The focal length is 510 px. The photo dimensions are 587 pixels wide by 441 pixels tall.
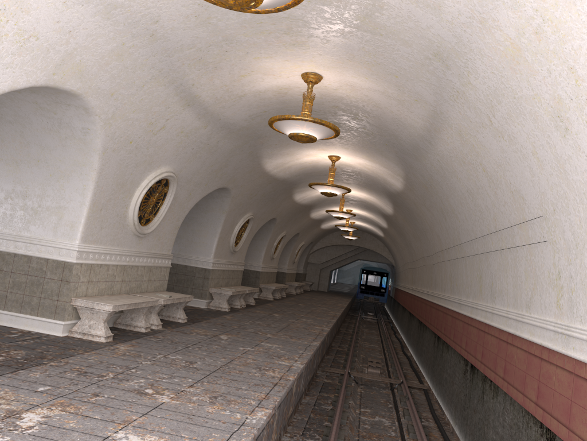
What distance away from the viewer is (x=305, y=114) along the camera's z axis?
22.9ft

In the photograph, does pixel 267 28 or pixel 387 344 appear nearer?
pixel 267 28

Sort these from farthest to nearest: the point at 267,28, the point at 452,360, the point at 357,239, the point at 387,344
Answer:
the point at 357,239 > the point at 387,344 > the point at 452,360 > the point at 267,28

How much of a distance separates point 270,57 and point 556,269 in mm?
4154

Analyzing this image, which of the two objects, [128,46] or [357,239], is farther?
[357,239]

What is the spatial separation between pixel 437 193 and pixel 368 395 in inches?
183

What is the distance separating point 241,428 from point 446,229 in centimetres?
700

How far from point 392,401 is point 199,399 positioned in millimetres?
6917

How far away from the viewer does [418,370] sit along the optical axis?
563 inches

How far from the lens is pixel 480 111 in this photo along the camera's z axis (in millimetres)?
5202

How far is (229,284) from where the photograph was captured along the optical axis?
14.5m

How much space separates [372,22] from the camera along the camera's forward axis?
5130 mm

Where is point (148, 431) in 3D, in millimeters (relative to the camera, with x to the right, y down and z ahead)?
(-1074, 1564, 3773)

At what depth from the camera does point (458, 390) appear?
352 inches

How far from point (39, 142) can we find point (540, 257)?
6.13 meters

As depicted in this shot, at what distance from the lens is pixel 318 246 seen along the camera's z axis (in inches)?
1221

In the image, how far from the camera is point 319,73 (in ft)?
22.8

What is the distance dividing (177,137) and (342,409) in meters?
5.26

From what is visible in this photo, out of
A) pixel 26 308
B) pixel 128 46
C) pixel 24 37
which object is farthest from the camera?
pixel 26 308

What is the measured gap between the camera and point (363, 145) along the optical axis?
10.2 m

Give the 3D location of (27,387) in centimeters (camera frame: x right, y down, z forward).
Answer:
(-228, 143, 436)

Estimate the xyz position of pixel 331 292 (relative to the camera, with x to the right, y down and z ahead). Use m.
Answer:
(2.42, 4.64, 32.77)

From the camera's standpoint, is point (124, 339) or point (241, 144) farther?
point (241, 144)
